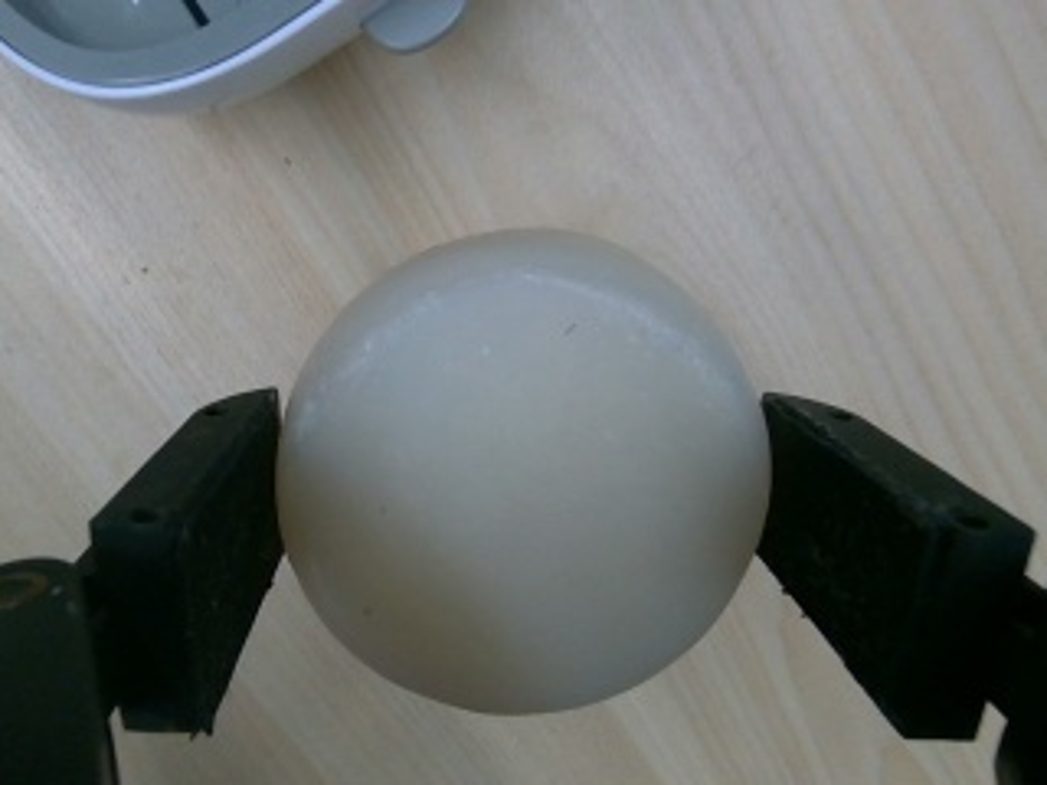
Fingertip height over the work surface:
0.069 m
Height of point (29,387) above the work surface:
0.000 m
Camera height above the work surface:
0.177 m
